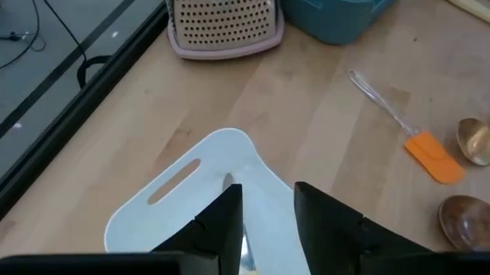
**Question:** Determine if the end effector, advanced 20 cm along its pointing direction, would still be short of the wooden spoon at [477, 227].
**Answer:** no

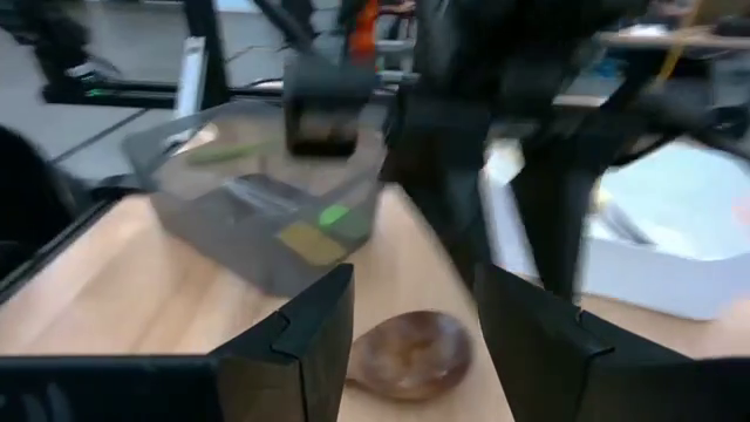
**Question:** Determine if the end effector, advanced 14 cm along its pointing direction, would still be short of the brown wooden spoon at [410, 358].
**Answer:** no

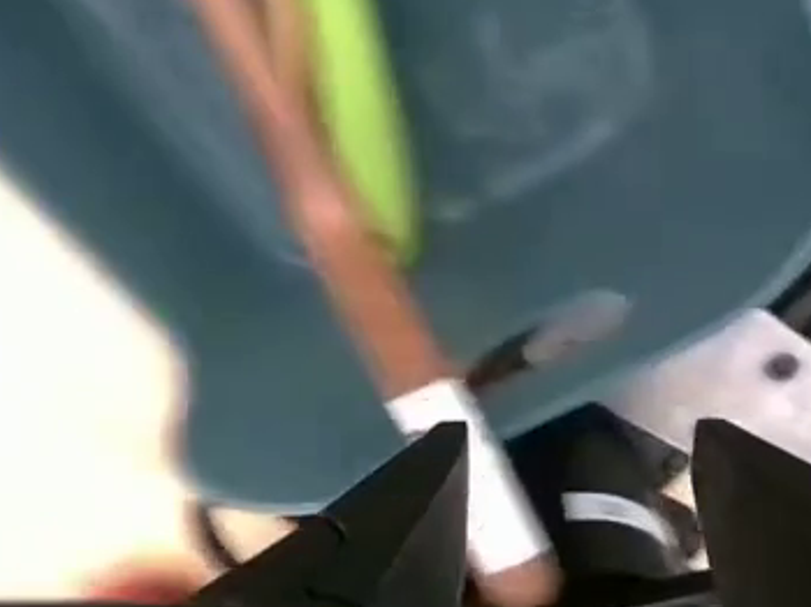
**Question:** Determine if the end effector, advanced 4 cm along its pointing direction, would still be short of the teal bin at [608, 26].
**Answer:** yes

